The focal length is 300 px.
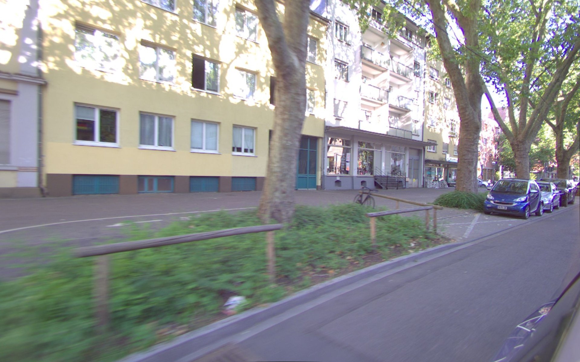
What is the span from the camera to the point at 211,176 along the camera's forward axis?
17336 mm

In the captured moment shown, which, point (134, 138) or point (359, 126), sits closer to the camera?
point (134, 138)

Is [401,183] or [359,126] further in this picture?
[401,183]

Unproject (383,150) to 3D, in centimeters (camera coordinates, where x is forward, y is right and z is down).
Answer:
(2790, 903, -245)

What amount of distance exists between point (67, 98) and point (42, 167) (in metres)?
2.97

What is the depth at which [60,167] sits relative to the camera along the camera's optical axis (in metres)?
12.8

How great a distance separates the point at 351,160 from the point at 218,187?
1232cm

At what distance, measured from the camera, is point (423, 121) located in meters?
33.0

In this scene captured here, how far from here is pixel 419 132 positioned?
3265 cm

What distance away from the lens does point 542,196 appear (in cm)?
1269

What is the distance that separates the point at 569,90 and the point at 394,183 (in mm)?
21477

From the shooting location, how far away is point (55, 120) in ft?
41.4

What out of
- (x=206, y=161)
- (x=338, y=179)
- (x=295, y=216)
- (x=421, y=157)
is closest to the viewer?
(x=295, y=216)

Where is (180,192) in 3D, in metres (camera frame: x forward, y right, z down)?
(16.00, -5.63, 0.77)

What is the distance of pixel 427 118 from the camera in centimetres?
3357

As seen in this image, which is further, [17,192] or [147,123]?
[147,123]

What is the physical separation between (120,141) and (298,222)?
11.1m

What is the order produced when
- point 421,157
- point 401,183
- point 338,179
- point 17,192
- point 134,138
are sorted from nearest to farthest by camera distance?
point 17,192
point 134,138
point 338,179
point 401,183
point 421,157

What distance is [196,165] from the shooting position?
54.3 feet

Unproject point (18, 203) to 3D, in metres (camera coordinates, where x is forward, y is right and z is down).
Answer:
(10.54, -9.41, 0.87)

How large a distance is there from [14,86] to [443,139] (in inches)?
1515

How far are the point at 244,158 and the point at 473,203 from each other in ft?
40.3

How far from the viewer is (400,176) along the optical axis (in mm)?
29715
